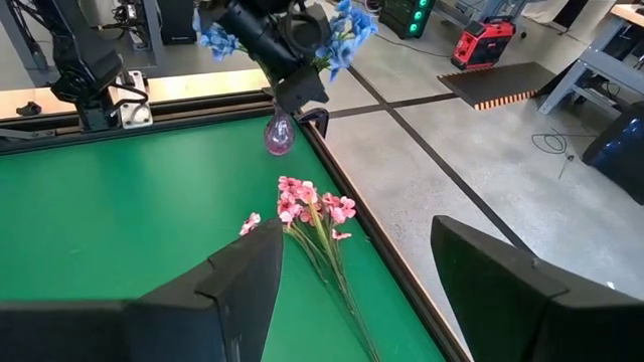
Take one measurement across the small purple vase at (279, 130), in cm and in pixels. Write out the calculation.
Physical size ~ 5.8 cm
Endpoints: (267, 126), (295, 136)
Size in the image = sqrt((295 - 267)**2 + (136 - 126)**2) = 30 px
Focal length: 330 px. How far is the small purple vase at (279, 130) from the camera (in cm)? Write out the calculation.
Depth = focal length * physical size / size in the image = 330 * 5.8 / 30 = 63.8 cm
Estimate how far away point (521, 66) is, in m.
3.16
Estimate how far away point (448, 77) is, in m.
2.76
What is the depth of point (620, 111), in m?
2.30
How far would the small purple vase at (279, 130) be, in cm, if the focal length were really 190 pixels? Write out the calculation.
Depth = focal length * physical size / size in the image = 190 * 5.8 / 30 = 36.7 cm
